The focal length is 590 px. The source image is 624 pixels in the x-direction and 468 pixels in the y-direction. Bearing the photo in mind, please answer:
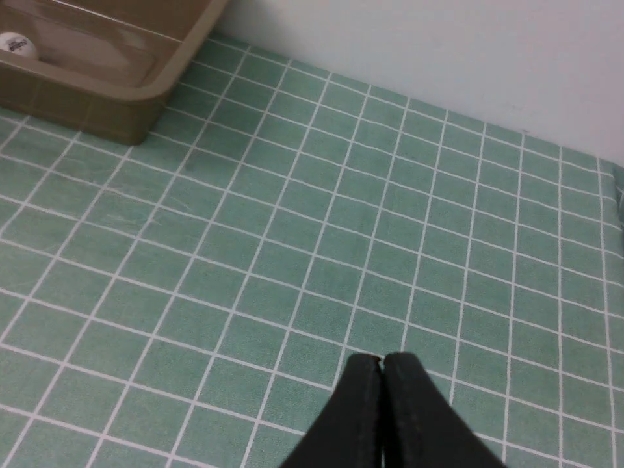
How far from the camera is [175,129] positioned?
0.604 metres

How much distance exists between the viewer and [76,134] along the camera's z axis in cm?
57.7

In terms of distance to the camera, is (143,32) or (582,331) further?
(143,32)

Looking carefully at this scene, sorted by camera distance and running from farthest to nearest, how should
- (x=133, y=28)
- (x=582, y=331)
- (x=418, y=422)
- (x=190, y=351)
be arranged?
(x=133, y=28) → (x=582, y=331) → (x=190, y=351) → (x=418, y=422)

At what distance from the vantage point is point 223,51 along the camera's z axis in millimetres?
693

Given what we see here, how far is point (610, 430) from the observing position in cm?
48.4

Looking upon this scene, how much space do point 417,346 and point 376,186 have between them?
0.182m

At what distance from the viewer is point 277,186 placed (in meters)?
0.583

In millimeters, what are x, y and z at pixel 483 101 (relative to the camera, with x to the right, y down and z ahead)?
(204, -158, 689)

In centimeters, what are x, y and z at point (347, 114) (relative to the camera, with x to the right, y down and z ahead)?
(4.0, -13.6, 66.7)

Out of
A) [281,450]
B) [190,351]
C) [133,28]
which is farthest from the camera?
[133,28]

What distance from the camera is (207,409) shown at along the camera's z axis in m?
0.438

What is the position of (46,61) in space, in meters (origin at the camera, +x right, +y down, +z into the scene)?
(-0.264, -0.173, 0.622)

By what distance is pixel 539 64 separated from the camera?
2.083ft

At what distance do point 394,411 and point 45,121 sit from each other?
0.567 m

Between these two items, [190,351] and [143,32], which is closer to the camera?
[190,351]

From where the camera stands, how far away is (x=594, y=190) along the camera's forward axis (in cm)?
66.8

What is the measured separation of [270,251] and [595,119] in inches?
16.54

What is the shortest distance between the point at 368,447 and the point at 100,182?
511 millimetres

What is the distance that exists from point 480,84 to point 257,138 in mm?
266

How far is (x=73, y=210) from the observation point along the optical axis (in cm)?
52.4

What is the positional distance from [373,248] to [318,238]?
0.053 metres
